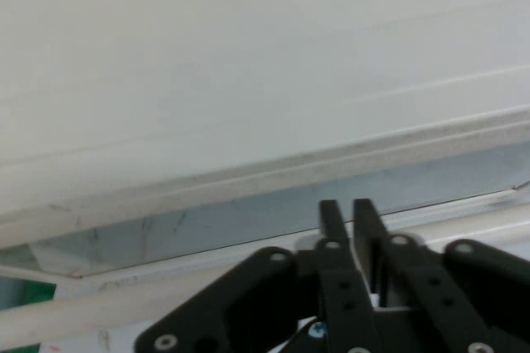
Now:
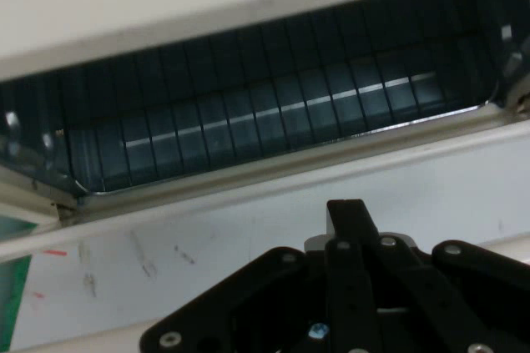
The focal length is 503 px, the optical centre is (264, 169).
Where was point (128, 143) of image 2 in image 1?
hidden
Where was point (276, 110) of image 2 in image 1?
hidden
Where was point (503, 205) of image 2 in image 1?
hidden
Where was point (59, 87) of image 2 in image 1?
hidden
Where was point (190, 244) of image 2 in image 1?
hidden
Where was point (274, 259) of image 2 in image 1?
on the gripper
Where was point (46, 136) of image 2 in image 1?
hidden
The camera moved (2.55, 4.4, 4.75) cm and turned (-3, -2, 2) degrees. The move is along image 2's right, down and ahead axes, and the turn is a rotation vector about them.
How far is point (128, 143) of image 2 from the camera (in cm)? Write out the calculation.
Match in image 1: hidden, so can't triangulate
Estimated depth: about 49.8 cm
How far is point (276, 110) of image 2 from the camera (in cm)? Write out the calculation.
Match in image 1: hidden, so can't triangulate
Estimated depth: about 50.0 cm
